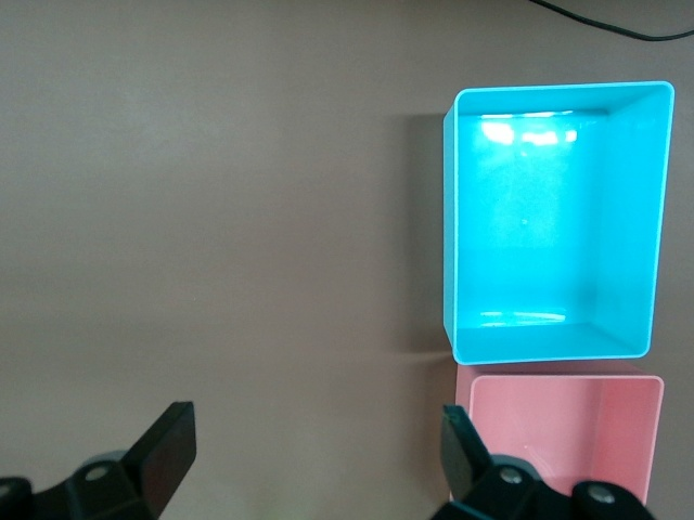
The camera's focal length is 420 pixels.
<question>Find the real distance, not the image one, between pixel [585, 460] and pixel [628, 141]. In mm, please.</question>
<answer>Somewhere around 473 mm.</answer>
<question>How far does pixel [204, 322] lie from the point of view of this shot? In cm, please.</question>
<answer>I'd estimate 60.0 cm.</answer>
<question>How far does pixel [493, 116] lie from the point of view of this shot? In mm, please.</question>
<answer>I'd say 548 mm.</answer>
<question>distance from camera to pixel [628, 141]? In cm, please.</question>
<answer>Pixel [628, 141] sits about 51.4 cm away.</answer>
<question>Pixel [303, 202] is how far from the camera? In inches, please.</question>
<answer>It's 22.4 in away.</answer>
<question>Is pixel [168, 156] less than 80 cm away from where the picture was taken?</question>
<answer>Yes.</answer>
